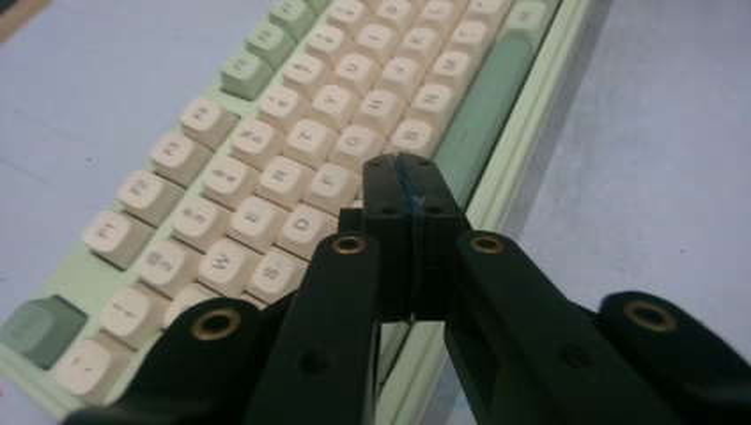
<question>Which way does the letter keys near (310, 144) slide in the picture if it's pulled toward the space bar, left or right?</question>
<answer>Right</answer>
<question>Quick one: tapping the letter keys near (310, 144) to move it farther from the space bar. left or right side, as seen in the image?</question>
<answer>Right</answer>
